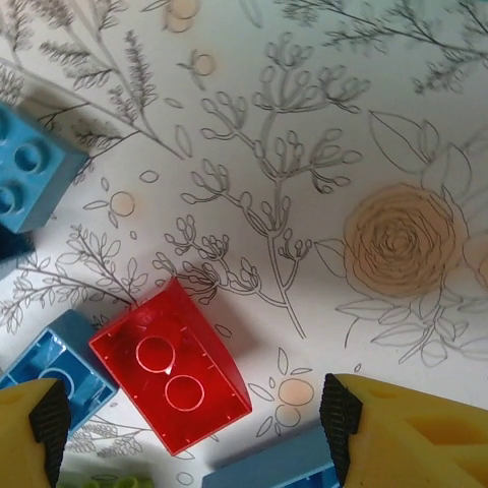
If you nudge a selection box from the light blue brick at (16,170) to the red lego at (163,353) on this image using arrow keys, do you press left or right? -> right
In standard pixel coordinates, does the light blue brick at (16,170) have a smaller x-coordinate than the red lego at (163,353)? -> yes
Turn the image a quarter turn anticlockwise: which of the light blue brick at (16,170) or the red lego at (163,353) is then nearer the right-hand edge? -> the red lego
